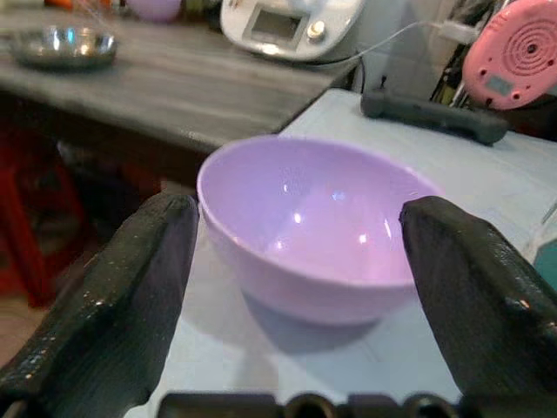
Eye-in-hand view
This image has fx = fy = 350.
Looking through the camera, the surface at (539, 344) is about 2 in away.
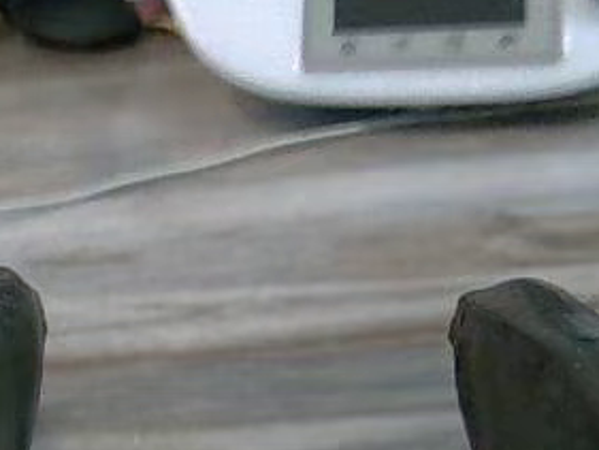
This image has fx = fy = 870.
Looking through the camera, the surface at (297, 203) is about 15 in away.
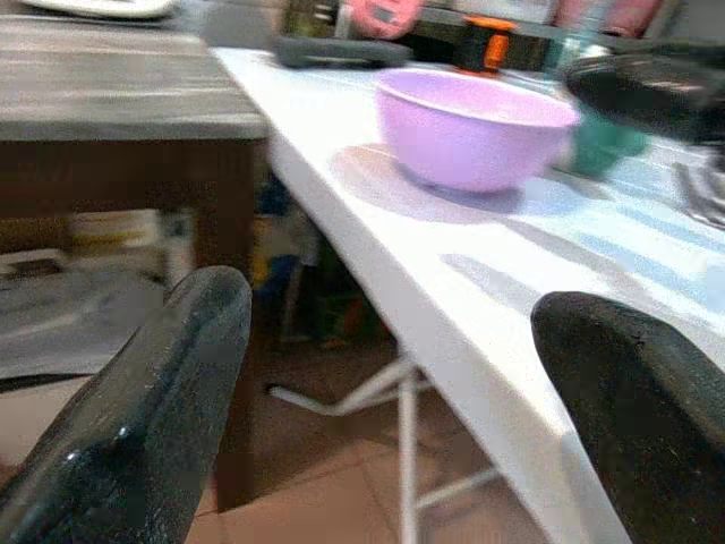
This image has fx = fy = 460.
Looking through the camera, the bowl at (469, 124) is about 11 in away.
